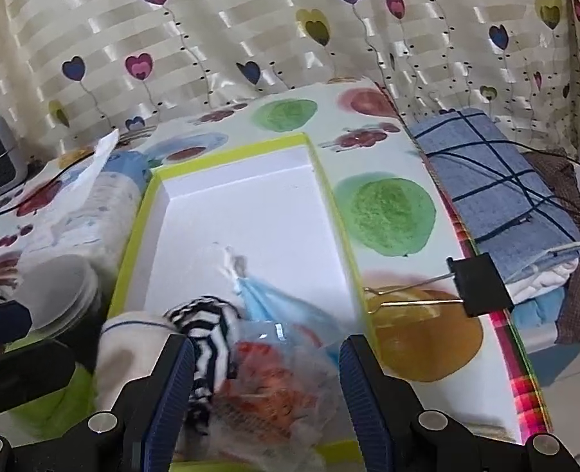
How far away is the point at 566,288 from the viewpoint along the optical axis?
20.34 inches

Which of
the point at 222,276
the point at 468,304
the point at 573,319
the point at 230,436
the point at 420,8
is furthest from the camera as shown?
the point at 420,8

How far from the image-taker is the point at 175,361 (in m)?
0.101

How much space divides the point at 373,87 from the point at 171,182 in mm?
298

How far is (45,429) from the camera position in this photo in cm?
16.2

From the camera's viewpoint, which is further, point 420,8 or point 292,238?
point 420,8

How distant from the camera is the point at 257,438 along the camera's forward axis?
139 mm

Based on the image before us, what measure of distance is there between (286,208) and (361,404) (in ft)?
0.809

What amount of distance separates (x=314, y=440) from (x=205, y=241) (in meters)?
0.210

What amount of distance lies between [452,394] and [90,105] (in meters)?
0.715

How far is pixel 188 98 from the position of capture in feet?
2.232

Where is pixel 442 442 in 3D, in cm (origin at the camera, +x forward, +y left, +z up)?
(6.9, -3.2, -4.2)

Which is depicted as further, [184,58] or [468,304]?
[184,58]

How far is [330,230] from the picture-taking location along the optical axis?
295 mm

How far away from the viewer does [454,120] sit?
66.8 cm

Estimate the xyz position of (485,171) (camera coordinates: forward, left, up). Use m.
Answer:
(0.583, -0.319, 0.105)

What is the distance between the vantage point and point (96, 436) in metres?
0.068

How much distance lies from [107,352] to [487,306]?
21.4 centimetres

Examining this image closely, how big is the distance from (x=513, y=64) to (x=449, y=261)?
0.605 metres

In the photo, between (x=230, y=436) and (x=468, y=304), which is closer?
(x=230, y=436)

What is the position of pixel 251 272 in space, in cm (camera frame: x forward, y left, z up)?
(28.0, 2.7, -2.5)

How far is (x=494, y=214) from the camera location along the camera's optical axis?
53.7cm

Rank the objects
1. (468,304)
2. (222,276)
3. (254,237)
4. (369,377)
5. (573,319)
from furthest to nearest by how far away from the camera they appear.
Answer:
(573,319)
(254,237)
(222,276)
(468,304)
(369,377)
